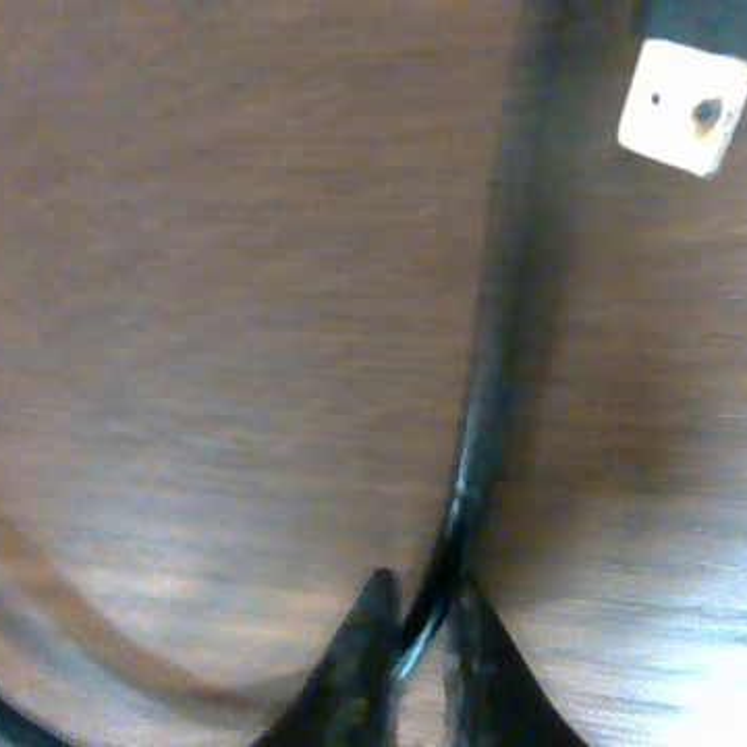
### For alignment with the USB plug, how should the TCP move across and up or down in its own frame?
A. right: 4 centimetres, down: 7 centimetres B. right: 4 centimetres, up: 7 centimetres C. left: 4 centimetres, down: 7 centimetres D. left: 4 centimetres, up: 7 centimetres
B. right: 4 centimetres, up: 7 centimetres

### In the approach direction, what's the distance between the fingertips and the USB plug?
2 centimetres

